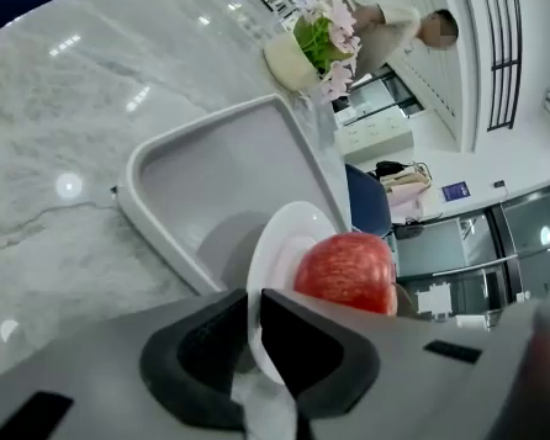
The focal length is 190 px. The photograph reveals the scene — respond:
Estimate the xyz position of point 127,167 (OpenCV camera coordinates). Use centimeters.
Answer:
(-7.9, -2.8, 8.0)

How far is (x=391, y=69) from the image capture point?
4041 mm

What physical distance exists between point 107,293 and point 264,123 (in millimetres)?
242

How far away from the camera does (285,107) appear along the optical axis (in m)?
0.256

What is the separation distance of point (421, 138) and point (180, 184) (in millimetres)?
4650

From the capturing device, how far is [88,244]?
0.080 m

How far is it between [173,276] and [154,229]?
4.6cm

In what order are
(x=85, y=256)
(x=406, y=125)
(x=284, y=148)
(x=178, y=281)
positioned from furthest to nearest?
(x=406, y=125) > (x=284, y=148) > (x=178, y=281) > (x=85, y=256)

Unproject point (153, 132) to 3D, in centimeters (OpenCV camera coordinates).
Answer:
(-9.7, -7.0, 12.2)

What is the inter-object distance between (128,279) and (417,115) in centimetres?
518.6

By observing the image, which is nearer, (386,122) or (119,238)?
(119,238)

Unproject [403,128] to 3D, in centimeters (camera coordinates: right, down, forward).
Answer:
(256.1, -170.5, 307.8)

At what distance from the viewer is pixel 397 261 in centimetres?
310.2

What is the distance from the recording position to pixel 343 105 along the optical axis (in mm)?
4258

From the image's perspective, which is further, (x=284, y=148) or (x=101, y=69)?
(x=284, y=148)

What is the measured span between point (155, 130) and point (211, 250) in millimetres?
110

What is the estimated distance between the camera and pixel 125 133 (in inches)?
4.05

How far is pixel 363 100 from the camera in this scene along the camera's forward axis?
4004 millimetres

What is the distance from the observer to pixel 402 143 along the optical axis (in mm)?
3243

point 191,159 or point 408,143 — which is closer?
point 191,159

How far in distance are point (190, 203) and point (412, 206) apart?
12.135ft

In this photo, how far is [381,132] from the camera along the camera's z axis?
3368 millimetres

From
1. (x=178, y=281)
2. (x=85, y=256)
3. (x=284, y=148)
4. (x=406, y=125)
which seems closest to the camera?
(x=85, y=256)
